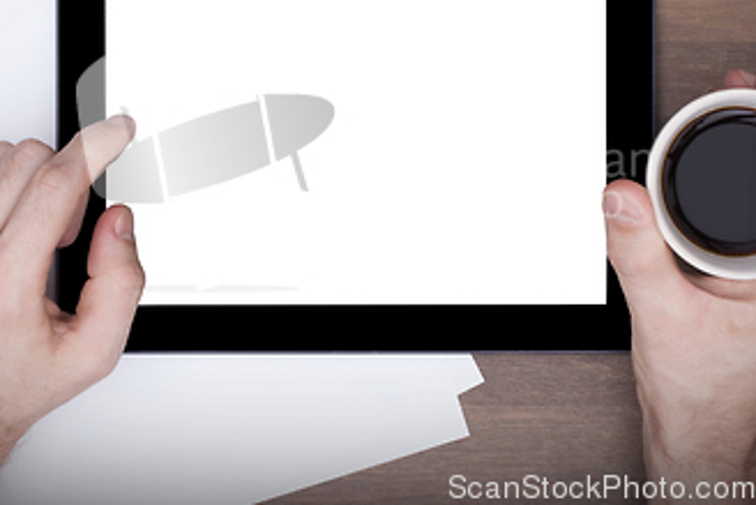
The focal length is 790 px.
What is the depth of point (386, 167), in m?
0.349
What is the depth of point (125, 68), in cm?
34.9
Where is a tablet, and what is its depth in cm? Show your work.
Position in the image: (365, 139)
Edges: (61, 121), (646, 153)
Apparent size = √((646 − 61)² + (153 − 121)²) = 586 px
Actual size ≈ 25.9 cm
Distance from the camera = focal length × actual size ÷ apparent size = 790 × 25.9 ÷ 586 = 34.9 cm
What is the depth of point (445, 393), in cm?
36.9
